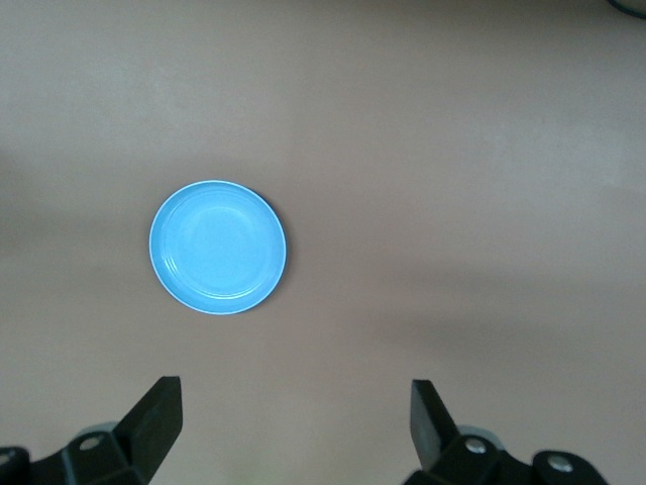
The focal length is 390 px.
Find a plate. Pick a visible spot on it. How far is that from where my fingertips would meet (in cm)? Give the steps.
Where the fingertips would meet: at (299, 386), depth ≈ 16.4 cm
Plate: at (218, 247), depth ≈ 57.9 cm
Forward = object depth − fingertip depth = 57.9 − 16.4 = 41.5 cm
Right of the fingertips ≈ -14.8 cm
Down from the fingertips ≈ -5.5 cm
Distance = √(forward² + right² + down²) = √(41.5² + (-14.8)² + (-5.5)²) = 44.4 cm
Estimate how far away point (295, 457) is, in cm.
64.6
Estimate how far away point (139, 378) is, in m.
0.62
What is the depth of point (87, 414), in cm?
63.6
